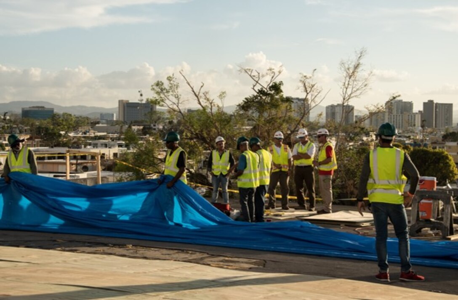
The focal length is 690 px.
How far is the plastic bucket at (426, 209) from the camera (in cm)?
1283.6
